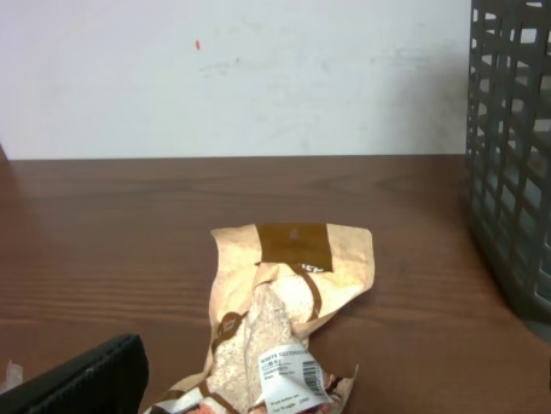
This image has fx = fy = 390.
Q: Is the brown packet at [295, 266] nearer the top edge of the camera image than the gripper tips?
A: Yes.
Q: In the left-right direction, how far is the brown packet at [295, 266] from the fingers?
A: Roughly 3.0 cm to the left for the brown packet at [295, 266].
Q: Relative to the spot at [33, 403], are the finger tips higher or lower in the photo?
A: The finger tips are higher in the photo.
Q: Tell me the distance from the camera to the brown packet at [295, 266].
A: Somewhere near 33.5 cm.
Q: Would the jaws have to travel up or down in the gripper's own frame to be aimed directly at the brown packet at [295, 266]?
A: In the gripper frame, the vertical direction toward the brown packet at [295, 266] is down.
